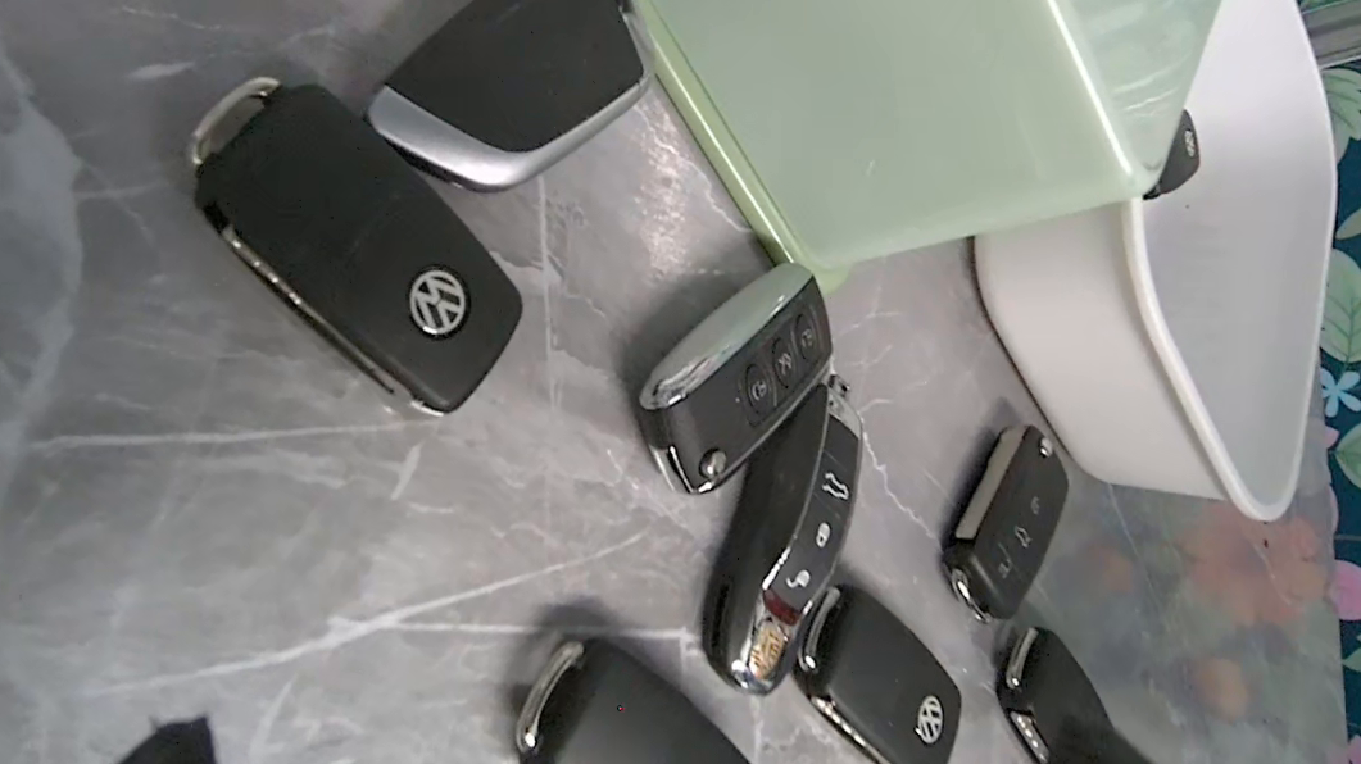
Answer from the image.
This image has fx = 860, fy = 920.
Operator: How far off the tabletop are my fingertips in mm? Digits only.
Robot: 93
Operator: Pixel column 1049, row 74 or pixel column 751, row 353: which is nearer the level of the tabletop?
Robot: pixel column 751, row 353
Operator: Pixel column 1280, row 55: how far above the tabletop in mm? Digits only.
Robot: 58
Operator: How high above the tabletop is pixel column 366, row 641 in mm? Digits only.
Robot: 0
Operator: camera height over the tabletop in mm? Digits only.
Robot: 173
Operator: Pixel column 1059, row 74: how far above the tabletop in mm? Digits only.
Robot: 94
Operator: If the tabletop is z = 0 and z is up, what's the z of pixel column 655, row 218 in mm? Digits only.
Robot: 0
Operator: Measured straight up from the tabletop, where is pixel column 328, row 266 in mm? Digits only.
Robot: 15
